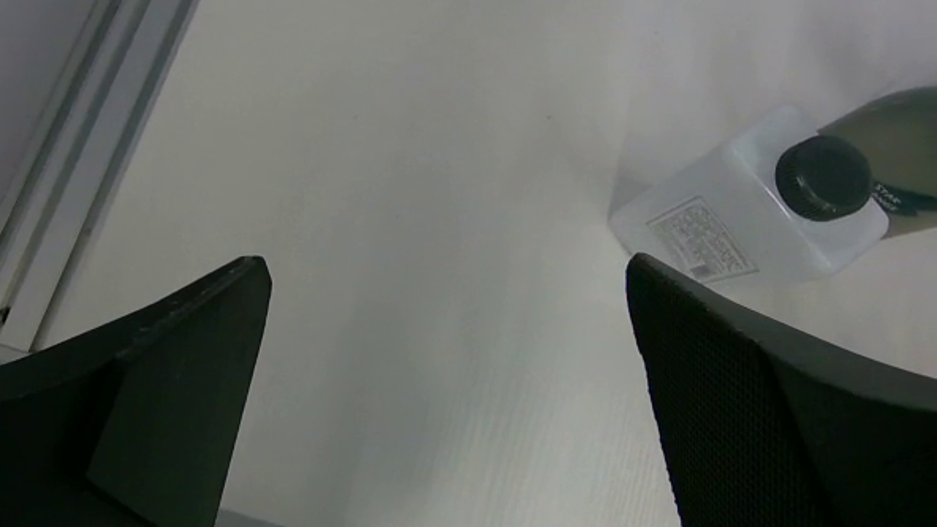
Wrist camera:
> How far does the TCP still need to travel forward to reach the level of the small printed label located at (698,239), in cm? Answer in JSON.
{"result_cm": 11}
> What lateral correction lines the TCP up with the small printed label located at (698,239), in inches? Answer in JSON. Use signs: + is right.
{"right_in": 5}
